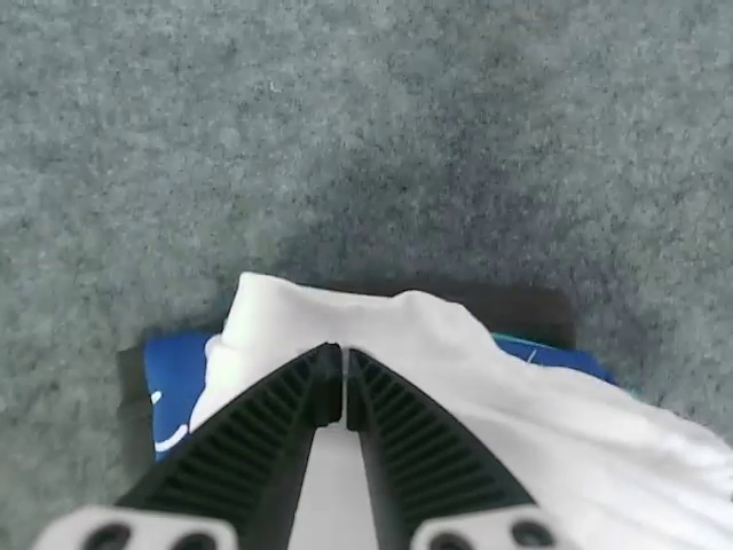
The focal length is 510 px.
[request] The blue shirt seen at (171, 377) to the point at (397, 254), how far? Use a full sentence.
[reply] The Euclidean distance from the blue shirt seen at (171, 377) to the point at (397, 254) measures 9.9cm.
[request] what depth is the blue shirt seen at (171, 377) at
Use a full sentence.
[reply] The estimated depth of the blue shirt seen at (171, 377) from the camera is 15.0cm.
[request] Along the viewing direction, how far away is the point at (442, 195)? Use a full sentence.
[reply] From the viewpoint of this photo, the point at (442, 195) is 21.5cm away.
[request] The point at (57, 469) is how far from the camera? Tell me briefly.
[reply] The point at (57, 469) appears at a camera distance of 18.7cm.
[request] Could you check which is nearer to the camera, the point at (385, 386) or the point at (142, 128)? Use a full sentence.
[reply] The nearer to the camera, of the point at (385, 386) and the point at (142, 128), is the point at (385, 386).
